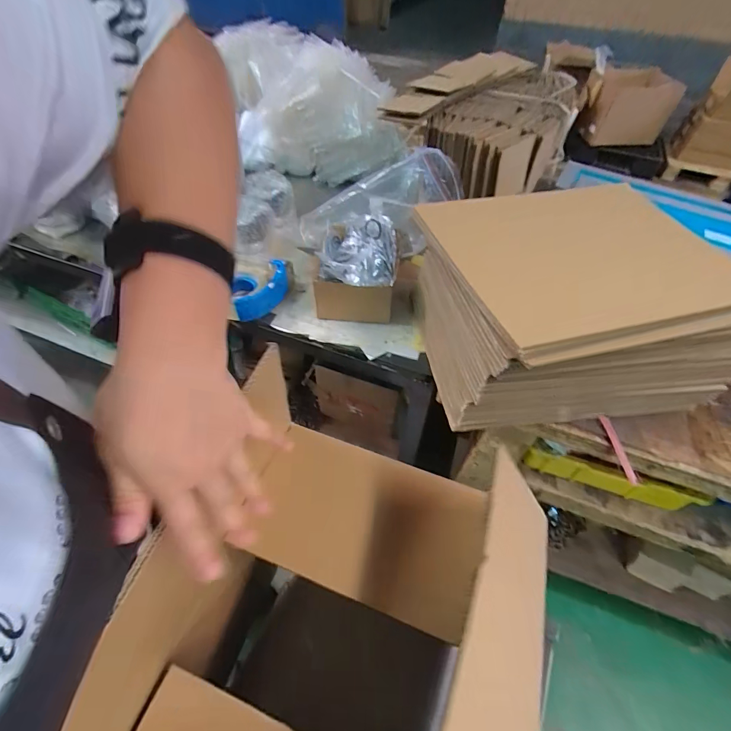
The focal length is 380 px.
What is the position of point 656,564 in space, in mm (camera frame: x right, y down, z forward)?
(728, 498, 960)

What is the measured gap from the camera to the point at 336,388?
981mm

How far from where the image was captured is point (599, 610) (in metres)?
1.063

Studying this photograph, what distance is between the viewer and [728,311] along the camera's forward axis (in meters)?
0.514

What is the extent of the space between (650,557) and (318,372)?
0.955 m

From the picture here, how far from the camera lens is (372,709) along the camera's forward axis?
544 millimetres

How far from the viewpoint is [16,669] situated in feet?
0.516

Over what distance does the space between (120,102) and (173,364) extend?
0.476 feet

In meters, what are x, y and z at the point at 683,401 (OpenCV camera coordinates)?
(0.519, 0.058, 0.625)

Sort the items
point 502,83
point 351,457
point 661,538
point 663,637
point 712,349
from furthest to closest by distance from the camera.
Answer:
point 663,637, point 502,83, point 661,538, point 712,349, point 351,457

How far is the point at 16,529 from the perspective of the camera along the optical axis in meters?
0.160

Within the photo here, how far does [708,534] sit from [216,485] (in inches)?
35.70

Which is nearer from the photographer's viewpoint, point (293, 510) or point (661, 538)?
point (293, 510)

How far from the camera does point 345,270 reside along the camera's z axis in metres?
0.745

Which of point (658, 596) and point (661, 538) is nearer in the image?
point (661, 538)

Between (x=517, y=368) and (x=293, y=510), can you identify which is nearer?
(x=293, y=510)

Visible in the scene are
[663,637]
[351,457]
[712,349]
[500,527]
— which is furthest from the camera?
[663,637]

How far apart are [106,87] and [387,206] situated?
2.416 feet

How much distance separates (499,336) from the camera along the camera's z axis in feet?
1.547

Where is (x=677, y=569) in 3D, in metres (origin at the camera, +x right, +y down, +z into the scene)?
(0.762, 0.498, 0.935)

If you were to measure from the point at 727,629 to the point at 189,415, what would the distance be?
1.374m

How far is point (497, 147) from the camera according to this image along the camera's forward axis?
75.0 cm

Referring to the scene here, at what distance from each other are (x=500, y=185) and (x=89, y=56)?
82.6 centimetres
